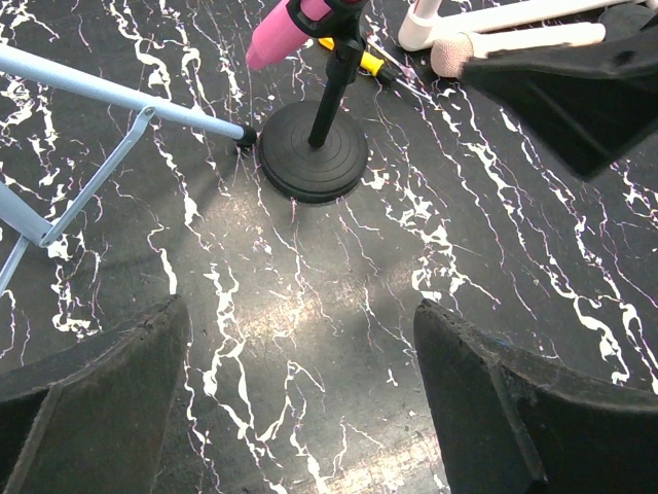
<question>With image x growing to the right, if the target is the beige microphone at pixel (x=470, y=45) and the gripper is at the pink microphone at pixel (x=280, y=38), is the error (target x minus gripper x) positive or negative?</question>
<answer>positive</answer>
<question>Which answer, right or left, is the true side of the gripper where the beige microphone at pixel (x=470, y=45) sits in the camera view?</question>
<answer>right</answer>
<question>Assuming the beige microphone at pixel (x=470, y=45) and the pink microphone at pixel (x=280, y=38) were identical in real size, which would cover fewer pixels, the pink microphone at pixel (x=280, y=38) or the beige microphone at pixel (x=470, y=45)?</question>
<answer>the beige microphone</answer>
